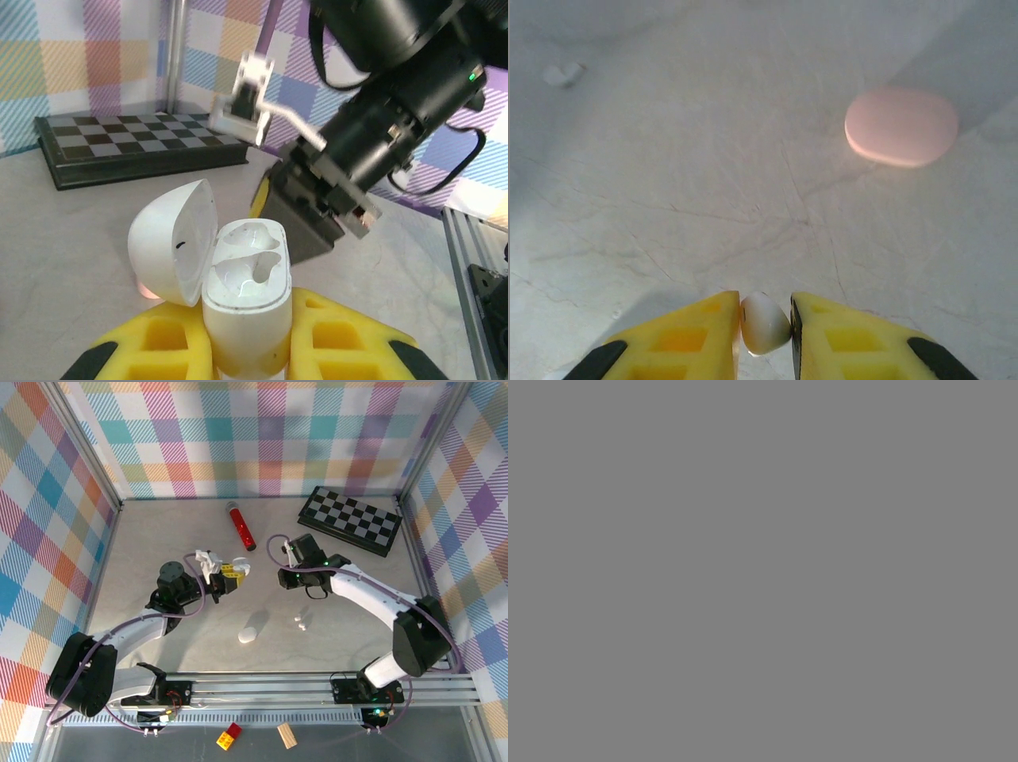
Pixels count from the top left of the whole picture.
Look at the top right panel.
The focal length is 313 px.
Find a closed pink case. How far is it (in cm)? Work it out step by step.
Position in the image: (901, 127)
Edges: (845, 118), (956, 135)
Size in pixels = √((956 - 845)² + (135 - 118)²) = 112 px
Actual size ≈ 5.9 cm
Depth = focal length · actual size / size in pixels = 313 · 5.9 / 112 = 16.5 cm
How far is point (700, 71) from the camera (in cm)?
23.5
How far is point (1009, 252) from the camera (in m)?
0.17
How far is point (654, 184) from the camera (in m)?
0.24
